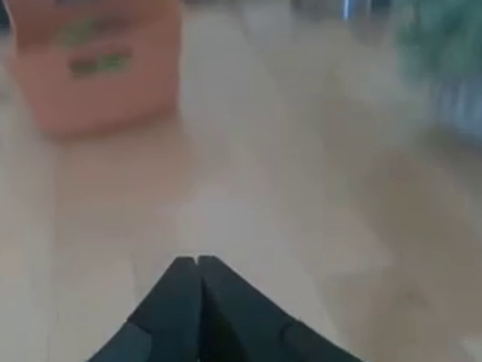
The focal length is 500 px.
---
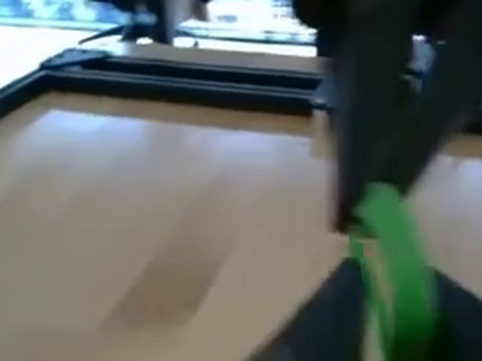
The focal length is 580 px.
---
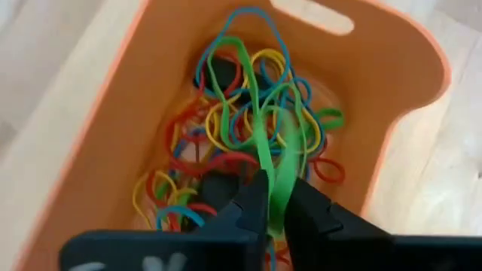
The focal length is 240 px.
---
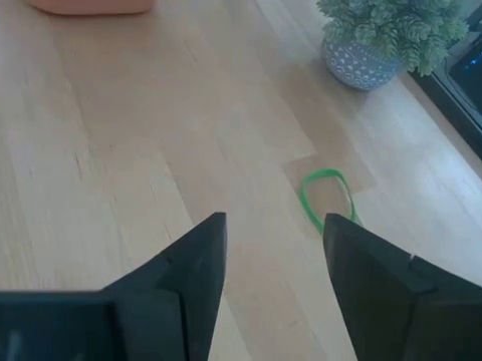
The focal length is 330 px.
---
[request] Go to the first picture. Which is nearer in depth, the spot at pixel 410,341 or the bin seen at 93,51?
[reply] the spot at pixel 410,341
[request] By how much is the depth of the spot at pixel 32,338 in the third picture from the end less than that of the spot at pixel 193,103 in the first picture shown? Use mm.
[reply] 97 mm
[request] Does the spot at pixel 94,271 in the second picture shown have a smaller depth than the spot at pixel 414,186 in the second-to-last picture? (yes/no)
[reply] no
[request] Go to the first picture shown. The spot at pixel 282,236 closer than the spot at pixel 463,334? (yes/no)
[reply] no
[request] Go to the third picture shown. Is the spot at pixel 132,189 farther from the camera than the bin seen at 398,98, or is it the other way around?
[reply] the spot at pixel 132,189
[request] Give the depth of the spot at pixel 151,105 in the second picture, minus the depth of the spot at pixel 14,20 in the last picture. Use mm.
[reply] 341 mm
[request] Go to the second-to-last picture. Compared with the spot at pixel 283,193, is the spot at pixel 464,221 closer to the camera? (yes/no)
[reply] no
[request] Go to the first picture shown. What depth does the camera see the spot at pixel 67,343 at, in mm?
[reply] 236 mm
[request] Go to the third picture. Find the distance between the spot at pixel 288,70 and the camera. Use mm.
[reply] 156 mm
